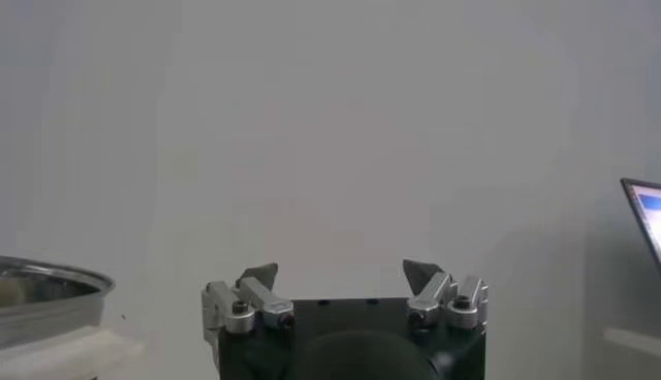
Looking at this photo, what's the depth of the point at (244, 87)? Use mm. Answer in a sentence. The camera is 595 mm from the point at (244, 87).
Tell me the distance from the camera to the point at (525, 298). Use mm. Answer in a sentence. That's 573 mm.
Need depth of the point at (509, 16) from the camera. Use mm. Answer in a sentence. It's 653 mm away.
